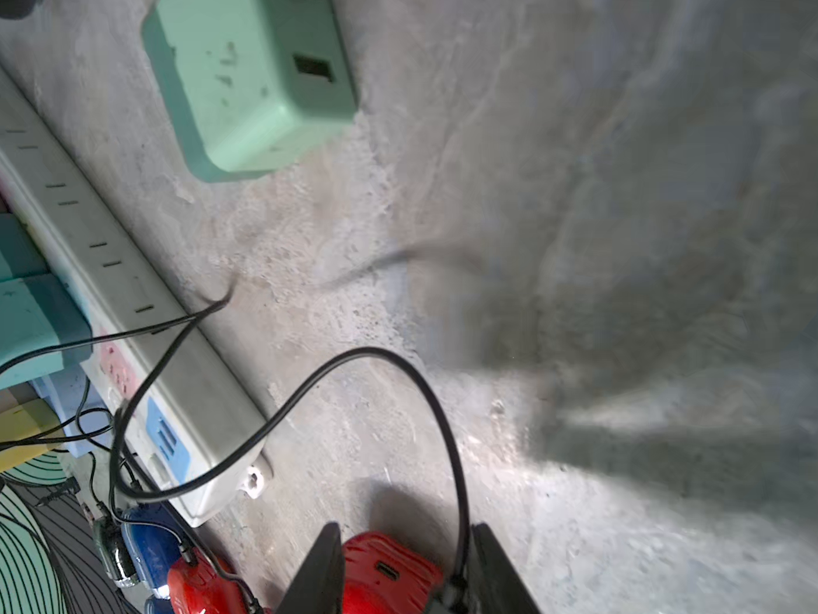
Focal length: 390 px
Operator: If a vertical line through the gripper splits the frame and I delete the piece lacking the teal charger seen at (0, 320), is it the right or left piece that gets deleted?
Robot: right
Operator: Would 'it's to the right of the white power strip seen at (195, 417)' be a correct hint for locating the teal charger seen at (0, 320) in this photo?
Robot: no
